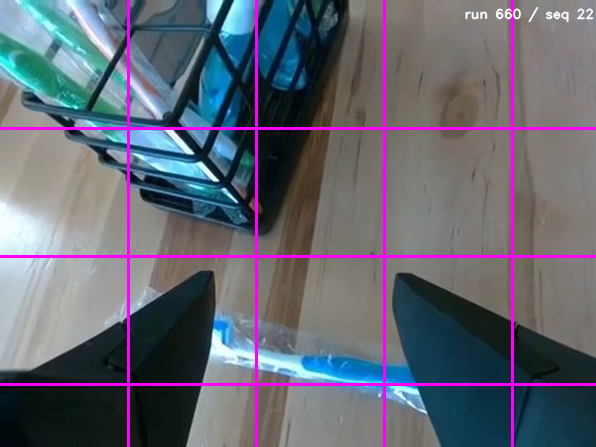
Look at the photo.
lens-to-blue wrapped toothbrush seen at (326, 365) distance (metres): 0.174
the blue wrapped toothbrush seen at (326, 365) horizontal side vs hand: right
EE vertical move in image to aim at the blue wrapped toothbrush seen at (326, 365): down
